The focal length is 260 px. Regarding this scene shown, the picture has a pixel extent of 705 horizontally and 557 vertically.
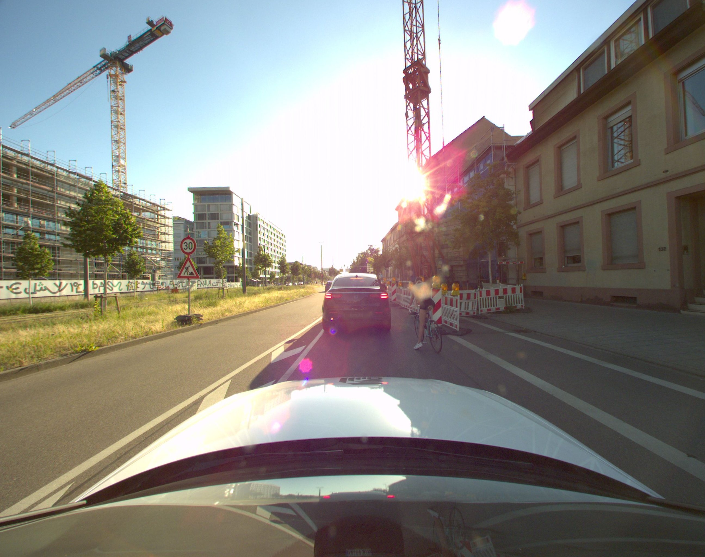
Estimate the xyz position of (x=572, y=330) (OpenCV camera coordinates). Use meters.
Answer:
(5.78, 1.43, 7.08)

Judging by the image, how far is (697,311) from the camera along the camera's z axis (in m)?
7.75

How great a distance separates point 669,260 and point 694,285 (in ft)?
3.17

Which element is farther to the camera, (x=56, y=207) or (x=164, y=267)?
(x=164, y=267)

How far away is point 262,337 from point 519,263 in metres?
15.1

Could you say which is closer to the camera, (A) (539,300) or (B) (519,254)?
(A) (539,300)

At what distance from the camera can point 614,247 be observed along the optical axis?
10234 mm

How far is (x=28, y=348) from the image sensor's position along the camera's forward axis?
5475mm

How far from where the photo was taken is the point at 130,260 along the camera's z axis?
30792mm

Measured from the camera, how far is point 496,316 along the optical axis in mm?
10065

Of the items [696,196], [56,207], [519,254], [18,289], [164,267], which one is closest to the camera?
[696,196]

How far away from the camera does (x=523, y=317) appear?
375 inches

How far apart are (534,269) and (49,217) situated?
6059 cm

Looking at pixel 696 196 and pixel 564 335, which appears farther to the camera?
pixel 696 196

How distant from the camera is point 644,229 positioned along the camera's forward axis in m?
9.04

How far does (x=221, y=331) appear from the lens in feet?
26.0

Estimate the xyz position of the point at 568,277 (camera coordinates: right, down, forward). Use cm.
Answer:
(978, 2, 1224)

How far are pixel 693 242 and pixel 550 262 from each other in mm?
5096

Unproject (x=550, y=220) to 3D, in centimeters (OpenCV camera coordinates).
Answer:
(966, -280, 1323)

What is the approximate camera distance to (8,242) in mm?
35307

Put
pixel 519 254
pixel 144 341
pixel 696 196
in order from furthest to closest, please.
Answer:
pixel 519 254 > pixel 696 196 > pixel 144 341

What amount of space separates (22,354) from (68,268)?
54837 millimetres

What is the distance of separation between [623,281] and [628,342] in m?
5.77
